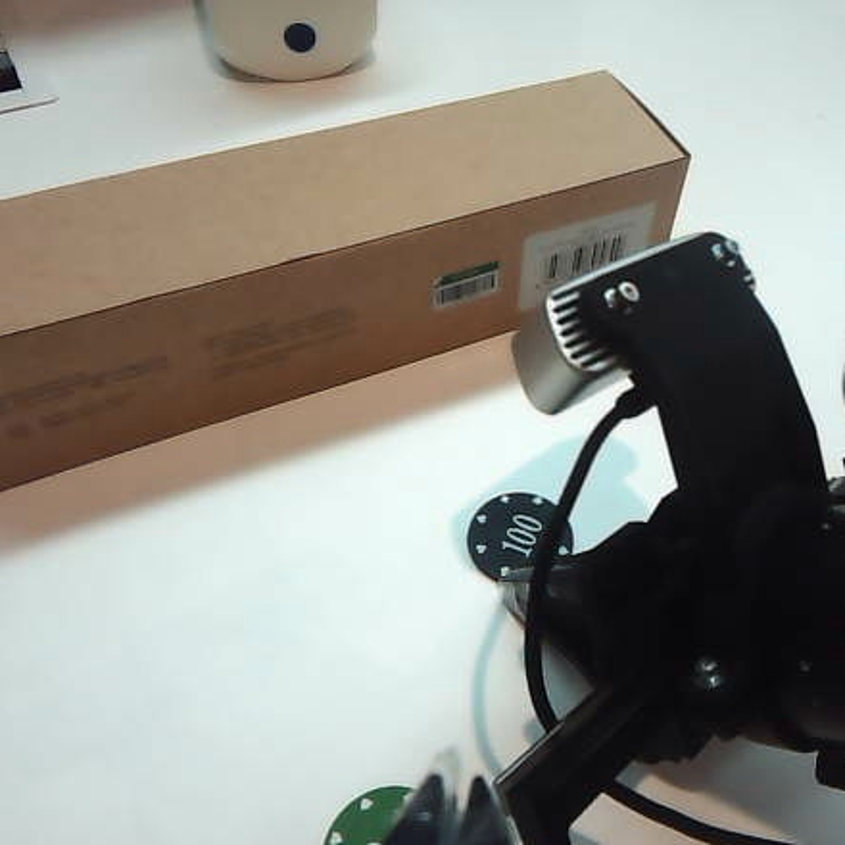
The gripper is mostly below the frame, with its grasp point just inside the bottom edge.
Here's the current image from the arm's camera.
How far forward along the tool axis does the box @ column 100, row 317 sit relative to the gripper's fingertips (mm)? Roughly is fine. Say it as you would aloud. one hundred ninety-five millimetres
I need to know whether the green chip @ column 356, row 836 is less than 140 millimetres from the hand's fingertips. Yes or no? no
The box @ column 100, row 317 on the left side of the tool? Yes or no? yes
